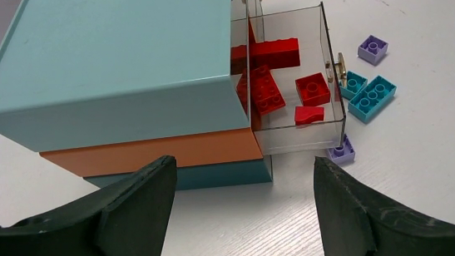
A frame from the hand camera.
[request] Edge to edge, how wide is the teal lego @ (365, 105)? Use a full sentence.
[reply] The physical width of the teal lego @ (365, 105) comes out to 3.6 cm.
[request] Please work out how wide the lavender lego @ (373, 49) is. Use a full sentence.
[reply] Width-wise, the lavender lego @ (373, 49) comes in at 3.9 cm.
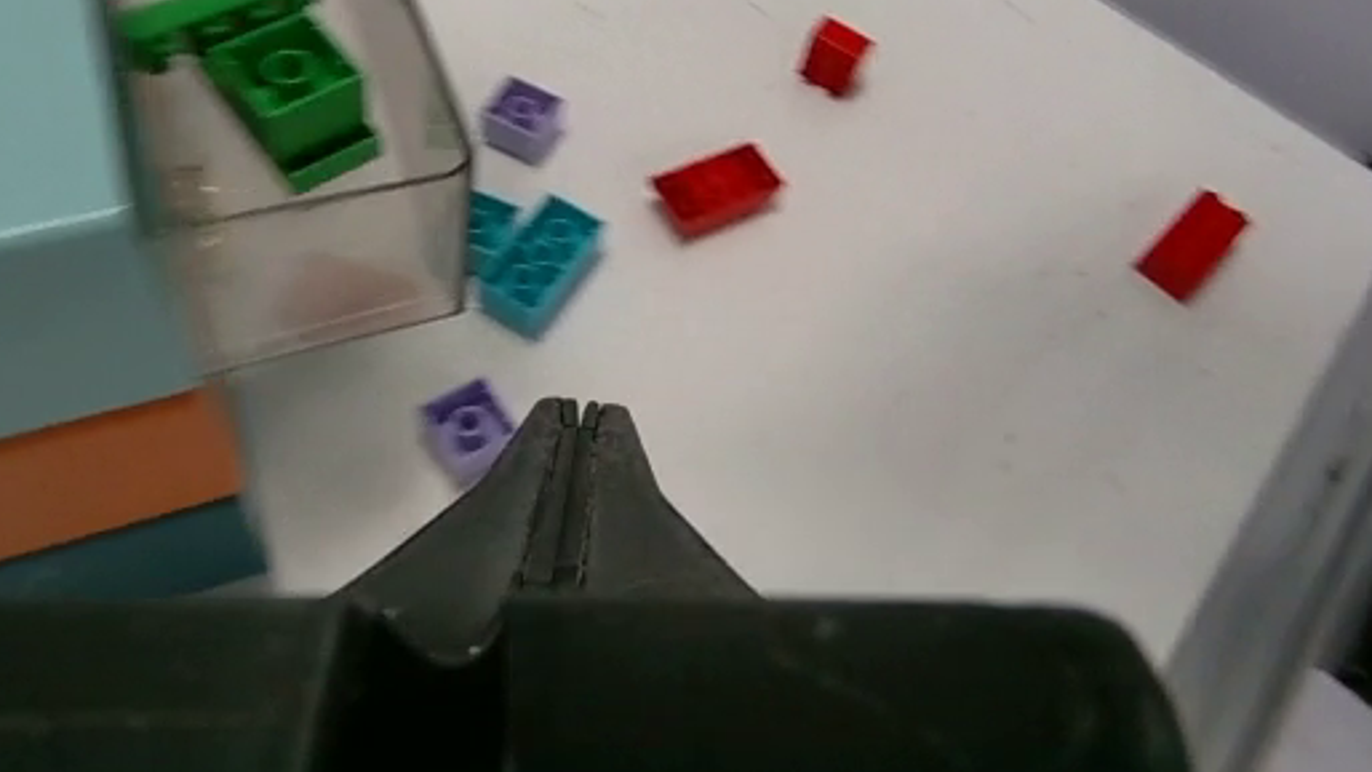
[request] Edge to edge, how wide is the small lavender cube brick @ (524, 113)? Use a full sentence.
[reply] The physical width of the small lavender cube brick @ (524, 113) comes out to 4.0 cm.
